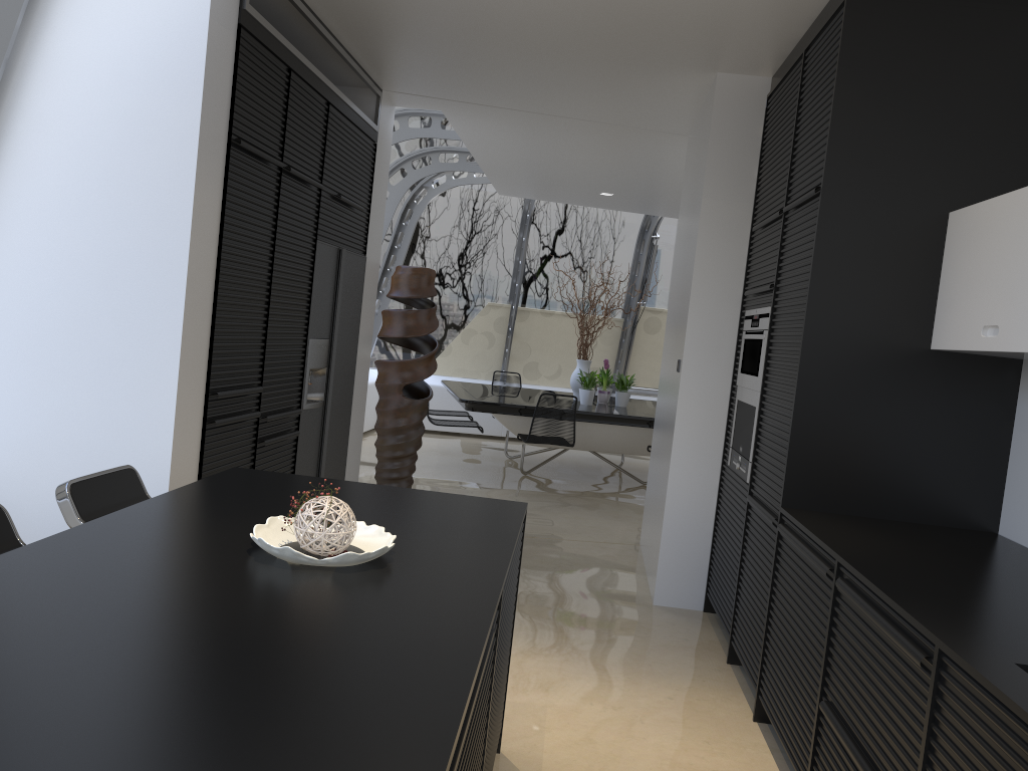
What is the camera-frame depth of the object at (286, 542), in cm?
208.7
